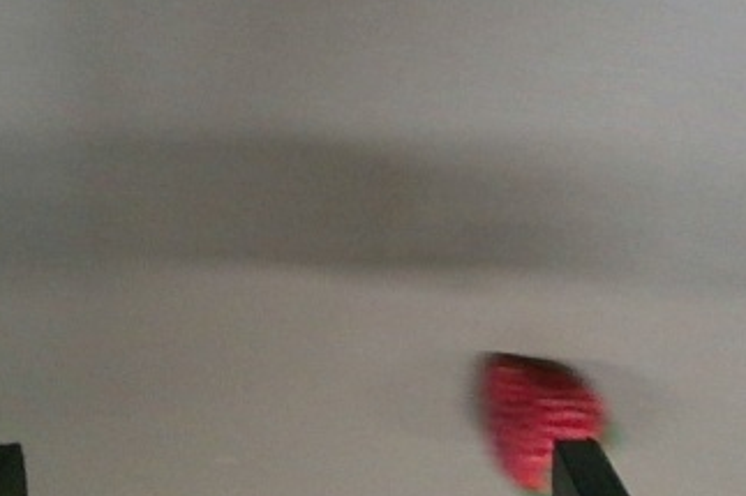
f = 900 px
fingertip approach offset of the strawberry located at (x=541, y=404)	7 centimeters.
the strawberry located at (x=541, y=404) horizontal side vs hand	Right.
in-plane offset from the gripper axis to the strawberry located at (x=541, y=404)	6 centimeters right, then 2 centimeters down.
